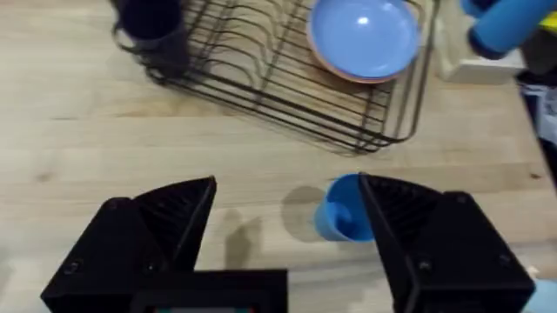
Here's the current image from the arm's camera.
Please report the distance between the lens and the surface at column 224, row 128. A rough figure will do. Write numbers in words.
Forty-seven centimetres
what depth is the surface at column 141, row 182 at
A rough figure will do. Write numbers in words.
Forty-two centimetres
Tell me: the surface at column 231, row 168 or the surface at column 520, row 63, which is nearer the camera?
The surface at column 231, row 168
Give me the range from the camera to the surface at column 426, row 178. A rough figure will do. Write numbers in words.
Forty-eight centimetres
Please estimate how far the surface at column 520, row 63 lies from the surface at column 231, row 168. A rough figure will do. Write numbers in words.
Fifty centimetres
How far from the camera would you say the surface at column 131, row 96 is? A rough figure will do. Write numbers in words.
Forty-seven centimetres
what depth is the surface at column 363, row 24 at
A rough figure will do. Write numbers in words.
Fifty-three centimetres
